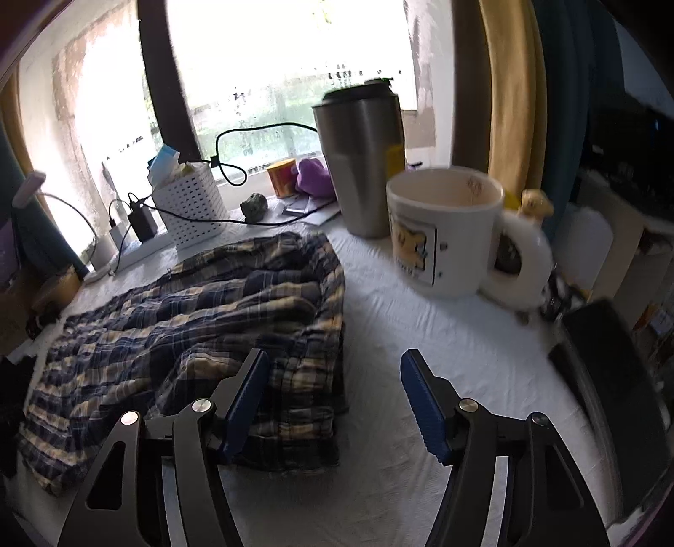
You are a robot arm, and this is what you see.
1. Checking: how far is the steel tumbler from my camera right now in centimeters? Roughly is fine. Digits only.
23
